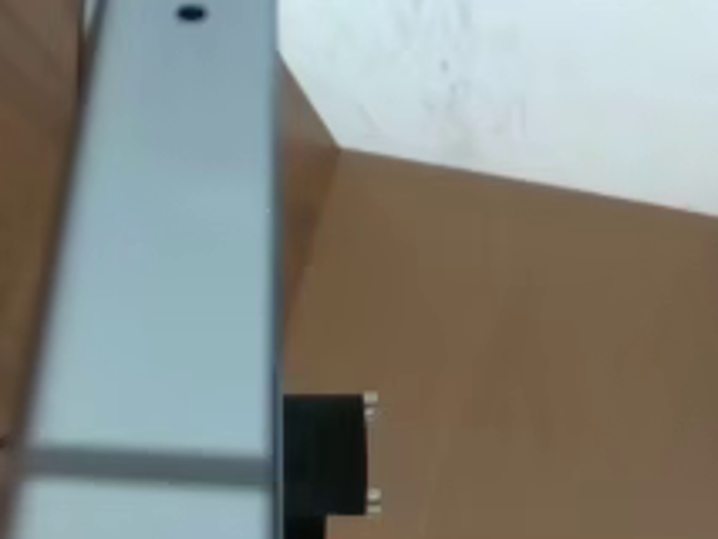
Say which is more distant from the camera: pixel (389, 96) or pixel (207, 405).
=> Pixel (389, 96)
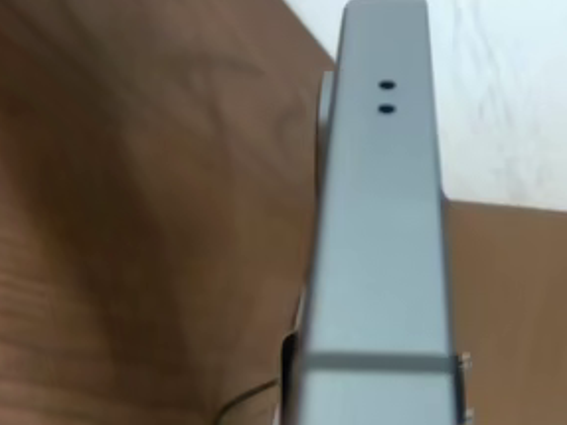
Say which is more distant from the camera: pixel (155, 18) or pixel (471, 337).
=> Pixel (471, 337)
